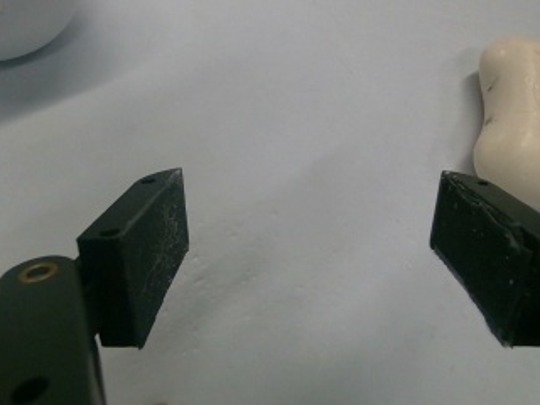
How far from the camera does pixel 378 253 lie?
15.7 centimetres

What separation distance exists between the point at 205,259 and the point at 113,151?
0.203 ft

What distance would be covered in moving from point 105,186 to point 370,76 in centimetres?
14.3

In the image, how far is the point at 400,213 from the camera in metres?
0.166

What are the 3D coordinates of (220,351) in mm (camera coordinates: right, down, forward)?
(-18, 55, 135)

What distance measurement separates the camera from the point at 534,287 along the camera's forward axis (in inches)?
2.77

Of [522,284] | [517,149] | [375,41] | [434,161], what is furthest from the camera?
[375,41]

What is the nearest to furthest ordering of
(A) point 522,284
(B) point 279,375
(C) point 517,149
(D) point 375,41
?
1. (A) point 522,284
2. (B) point 279,375
3. (C) point 517,149
4. (D) point 375,41

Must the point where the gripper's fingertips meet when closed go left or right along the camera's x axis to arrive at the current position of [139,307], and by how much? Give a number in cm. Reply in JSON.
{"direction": "left", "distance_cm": 3.7}

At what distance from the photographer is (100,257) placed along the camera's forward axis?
0.072 m

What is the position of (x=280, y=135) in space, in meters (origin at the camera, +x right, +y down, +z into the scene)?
(0.005, -0.032, 0.174)

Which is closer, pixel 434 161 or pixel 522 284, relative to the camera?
pixel 522 284

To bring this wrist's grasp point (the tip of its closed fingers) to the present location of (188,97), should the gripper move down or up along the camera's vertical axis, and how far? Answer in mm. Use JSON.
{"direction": "up", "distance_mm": 45}

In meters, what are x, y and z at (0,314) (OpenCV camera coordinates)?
(-0.044, 0.018, 0.061)

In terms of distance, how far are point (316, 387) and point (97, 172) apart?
0.399 feet

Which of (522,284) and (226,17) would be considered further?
(226,17)

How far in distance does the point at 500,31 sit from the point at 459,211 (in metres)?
0.199

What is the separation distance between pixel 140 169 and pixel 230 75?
0.215 ft

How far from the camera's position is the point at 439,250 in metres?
0.101

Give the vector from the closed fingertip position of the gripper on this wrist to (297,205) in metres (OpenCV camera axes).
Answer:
(0.003, 0.006, 0.054)

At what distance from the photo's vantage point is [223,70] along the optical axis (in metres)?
0.184

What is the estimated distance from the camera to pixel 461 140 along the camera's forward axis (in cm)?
18.7

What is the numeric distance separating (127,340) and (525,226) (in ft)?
0.282

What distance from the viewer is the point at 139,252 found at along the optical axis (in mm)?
79

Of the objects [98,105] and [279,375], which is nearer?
[279,375]

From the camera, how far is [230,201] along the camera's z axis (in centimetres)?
15.8

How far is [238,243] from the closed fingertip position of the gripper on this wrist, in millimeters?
54
